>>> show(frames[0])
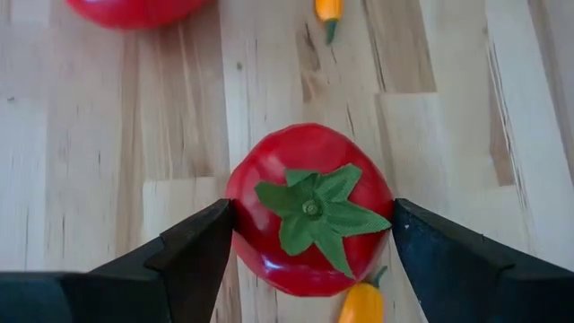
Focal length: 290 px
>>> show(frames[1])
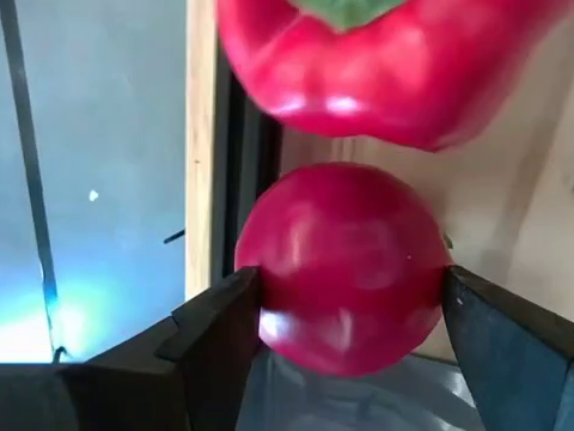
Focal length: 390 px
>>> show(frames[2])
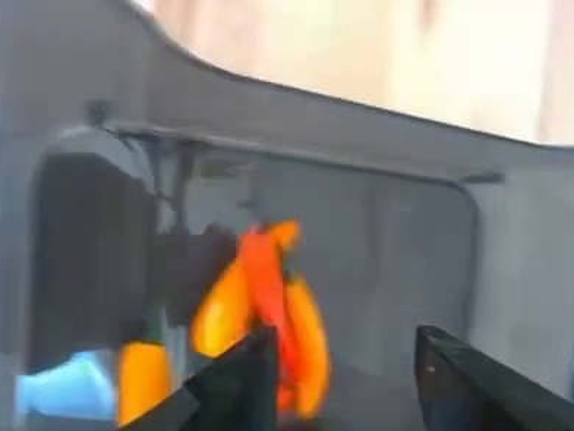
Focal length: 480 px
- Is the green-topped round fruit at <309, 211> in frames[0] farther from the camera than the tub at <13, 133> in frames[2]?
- No.
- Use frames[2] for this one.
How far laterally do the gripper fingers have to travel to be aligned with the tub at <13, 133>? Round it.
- Left by 9 cm.
